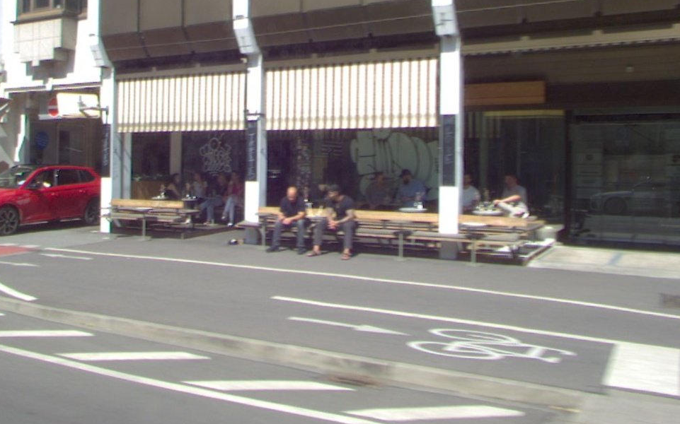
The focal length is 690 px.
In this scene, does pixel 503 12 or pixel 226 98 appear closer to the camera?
pixel 503 12

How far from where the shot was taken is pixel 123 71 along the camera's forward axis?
50.2 ft

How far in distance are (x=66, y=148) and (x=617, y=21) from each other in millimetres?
14900

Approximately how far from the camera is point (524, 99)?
14.2 m

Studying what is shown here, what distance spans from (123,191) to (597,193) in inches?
411

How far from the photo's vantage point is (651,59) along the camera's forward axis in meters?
13.3

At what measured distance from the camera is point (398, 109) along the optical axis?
41.6ft

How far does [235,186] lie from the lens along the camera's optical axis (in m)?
17.0

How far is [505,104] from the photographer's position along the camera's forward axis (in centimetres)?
1439

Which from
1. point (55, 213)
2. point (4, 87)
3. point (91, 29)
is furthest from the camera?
point (4, 87)

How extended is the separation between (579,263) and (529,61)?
417 cm

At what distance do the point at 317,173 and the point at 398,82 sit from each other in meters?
4.42

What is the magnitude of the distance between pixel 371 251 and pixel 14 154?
10.7 meters

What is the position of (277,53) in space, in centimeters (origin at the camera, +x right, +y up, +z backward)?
(-128, 309, -1388)

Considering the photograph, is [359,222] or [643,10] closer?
[643,10]

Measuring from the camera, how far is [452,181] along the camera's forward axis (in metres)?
12.2

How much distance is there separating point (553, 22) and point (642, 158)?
27.3ft

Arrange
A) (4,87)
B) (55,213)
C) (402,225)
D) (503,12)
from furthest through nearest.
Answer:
(4,87)
(55,213)
(402,225)
(503,12)

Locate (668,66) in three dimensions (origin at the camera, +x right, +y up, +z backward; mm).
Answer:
(5889, 2557, -13239)

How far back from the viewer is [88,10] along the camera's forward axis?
637 inches

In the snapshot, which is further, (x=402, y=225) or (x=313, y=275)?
(x=402, y=225)

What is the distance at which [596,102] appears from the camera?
13.7 m

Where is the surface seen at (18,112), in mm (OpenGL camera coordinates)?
(-8651, 2567, -17727)
